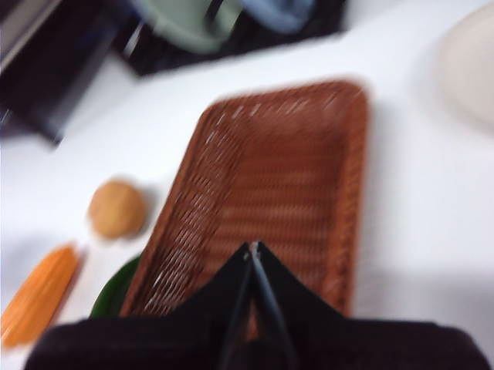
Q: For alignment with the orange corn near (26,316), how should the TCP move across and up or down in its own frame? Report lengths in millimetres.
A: Left 262 millimetres and down 217 millimetres
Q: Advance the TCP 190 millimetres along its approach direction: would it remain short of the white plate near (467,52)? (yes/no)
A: Yes
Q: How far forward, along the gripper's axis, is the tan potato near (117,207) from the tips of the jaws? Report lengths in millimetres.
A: Around 267 millimetres
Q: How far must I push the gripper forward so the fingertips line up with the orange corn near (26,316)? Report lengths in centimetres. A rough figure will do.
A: Around 22 centimetres
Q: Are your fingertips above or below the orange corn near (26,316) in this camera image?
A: Above
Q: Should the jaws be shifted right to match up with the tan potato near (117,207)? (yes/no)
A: No
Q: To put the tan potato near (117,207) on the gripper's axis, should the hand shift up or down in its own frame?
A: Down
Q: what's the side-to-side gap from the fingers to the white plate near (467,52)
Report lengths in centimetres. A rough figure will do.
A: Right 22 centimetres
